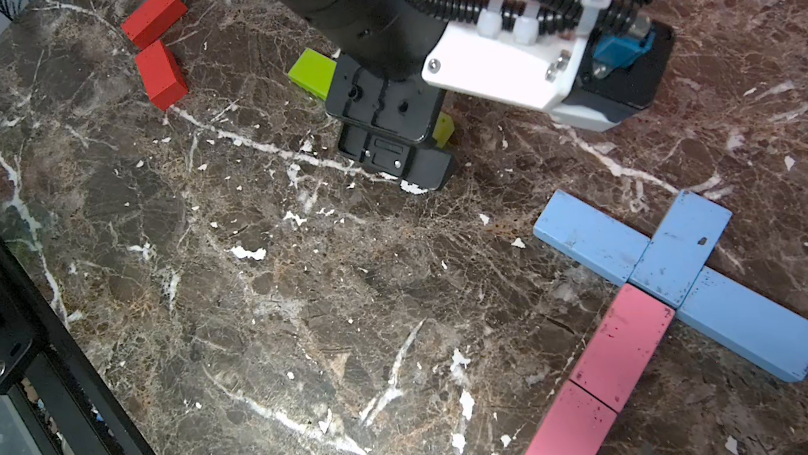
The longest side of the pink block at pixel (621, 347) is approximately 60 mm.
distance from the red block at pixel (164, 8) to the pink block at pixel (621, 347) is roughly 486 mm
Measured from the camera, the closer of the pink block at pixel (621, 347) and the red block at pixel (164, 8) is the pink block.
